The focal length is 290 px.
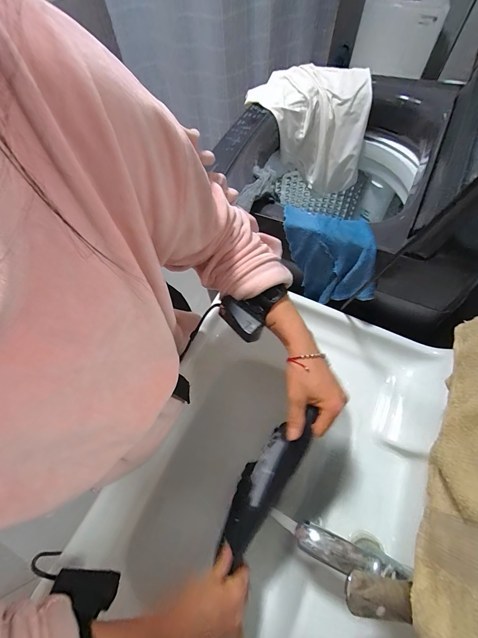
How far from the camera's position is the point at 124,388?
0.319 metres

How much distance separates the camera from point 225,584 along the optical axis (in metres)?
0.383

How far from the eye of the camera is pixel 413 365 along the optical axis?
524 millimetres

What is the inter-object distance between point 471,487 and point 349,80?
0.838m

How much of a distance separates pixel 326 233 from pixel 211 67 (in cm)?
105.7

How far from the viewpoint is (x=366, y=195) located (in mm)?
887

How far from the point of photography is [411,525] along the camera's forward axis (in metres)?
0.436

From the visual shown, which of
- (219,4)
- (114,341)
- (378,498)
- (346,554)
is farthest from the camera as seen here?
(219,4)

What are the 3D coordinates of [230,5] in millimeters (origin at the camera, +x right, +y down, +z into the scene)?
(-28, -1026, 934)

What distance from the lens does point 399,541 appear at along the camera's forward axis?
0.431 meters

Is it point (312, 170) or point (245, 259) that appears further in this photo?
point (312, 170)

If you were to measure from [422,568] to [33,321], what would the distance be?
0.415 meters

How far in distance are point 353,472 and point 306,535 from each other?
0.147 m

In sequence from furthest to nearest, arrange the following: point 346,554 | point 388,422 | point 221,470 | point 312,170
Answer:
1. point 312,170
2. point 221,470
3. point 388,422
4. point 346,554

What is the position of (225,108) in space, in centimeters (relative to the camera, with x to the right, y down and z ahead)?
(-5.7, -88.9, 120.7)

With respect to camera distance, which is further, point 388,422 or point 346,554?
point 388,422

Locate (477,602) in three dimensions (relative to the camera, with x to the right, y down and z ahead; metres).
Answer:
(0.172, 0.205, 0.206)

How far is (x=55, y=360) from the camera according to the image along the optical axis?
0.232 metres

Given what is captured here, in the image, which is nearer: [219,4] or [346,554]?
[346,554]

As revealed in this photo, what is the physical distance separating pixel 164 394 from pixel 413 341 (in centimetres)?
45.7

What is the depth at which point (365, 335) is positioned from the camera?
55.2 cm

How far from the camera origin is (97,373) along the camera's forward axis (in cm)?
27.6

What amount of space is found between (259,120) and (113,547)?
3.159ft
